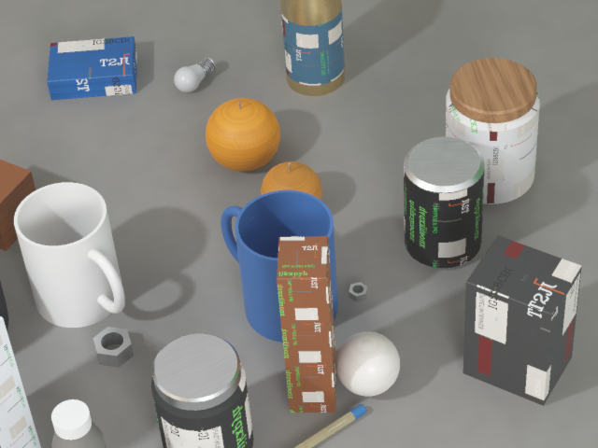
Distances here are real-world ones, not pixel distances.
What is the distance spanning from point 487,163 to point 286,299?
0.320 m

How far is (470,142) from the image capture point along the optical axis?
1481 mm

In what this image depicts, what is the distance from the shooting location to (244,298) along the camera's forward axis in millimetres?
1432

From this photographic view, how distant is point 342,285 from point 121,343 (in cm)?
21.5

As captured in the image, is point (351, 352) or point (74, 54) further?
point (74, 54)

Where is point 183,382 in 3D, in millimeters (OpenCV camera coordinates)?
(-94, 128, 1264)

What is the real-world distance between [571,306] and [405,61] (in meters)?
0.461

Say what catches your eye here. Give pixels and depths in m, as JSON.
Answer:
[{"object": "ball", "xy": [367, 363], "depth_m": 1.343}]

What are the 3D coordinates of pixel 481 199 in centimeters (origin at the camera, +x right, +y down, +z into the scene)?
(16.9, -2.3, 144.2)

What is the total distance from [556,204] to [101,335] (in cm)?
46.3

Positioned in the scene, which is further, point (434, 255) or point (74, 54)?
point (74, 54)

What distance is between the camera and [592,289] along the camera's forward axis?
57.25 inches

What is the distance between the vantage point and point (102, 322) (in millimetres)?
1460

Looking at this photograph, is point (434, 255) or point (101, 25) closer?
point (434, 255)

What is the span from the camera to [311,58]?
1630mm

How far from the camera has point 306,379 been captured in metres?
1.338

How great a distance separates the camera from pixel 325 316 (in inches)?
50.34

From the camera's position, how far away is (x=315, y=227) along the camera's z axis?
142.9cm
